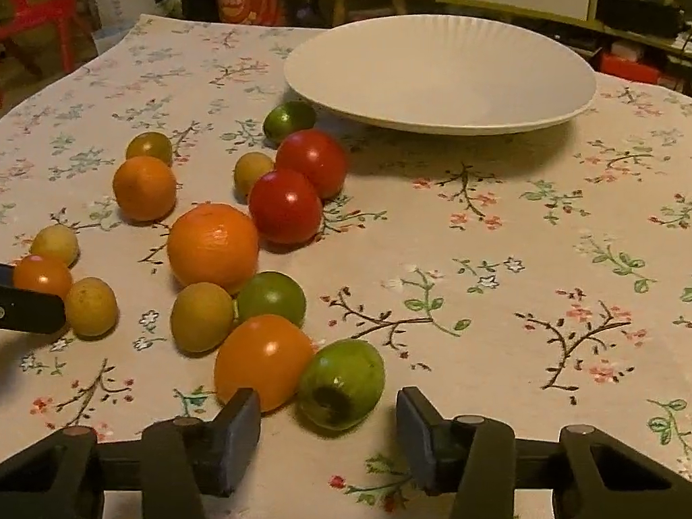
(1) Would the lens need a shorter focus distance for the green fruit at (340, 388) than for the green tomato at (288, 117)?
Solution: yes
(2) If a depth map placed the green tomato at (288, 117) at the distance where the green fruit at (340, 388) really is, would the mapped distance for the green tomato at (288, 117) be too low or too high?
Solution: too low
